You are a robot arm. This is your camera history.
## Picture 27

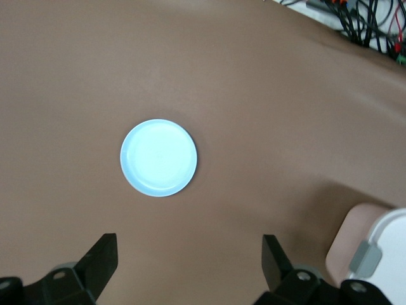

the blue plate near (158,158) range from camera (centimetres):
59.9
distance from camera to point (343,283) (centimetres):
10.1
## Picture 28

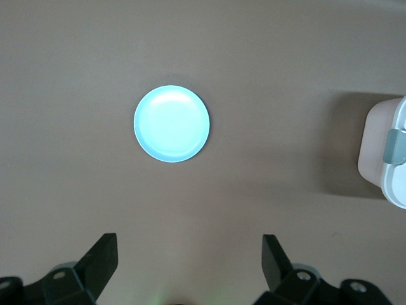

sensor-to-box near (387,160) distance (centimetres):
45.6
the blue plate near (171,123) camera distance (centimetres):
60.8
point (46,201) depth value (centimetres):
66.2
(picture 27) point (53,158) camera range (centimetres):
62.2
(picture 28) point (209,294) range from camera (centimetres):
68.8
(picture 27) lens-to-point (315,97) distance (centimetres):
57.1
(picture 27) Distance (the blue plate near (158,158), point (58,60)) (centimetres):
34.8
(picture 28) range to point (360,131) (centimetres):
59.7
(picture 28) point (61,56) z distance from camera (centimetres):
59.7
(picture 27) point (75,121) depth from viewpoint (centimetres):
61.1
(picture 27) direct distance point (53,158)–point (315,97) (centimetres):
66.2
